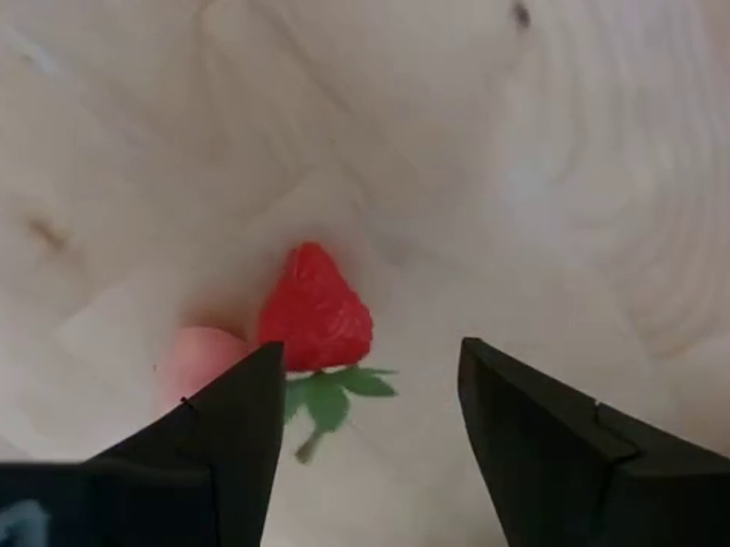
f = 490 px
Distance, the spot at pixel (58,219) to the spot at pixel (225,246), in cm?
Estimated: 4.6 cm.
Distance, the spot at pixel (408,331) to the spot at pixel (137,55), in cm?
Estimated: 11.1 cm.
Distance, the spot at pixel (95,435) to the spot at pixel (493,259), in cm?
Estimated: 15.0 cm.
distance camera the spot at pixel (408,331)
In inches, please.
It's about 6.5 in away.
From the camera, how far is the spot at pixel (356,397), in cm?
The depth is 17.4 cm.
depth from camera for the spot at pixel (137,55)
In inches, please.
Roughly 4.4 in from the viewpoint.
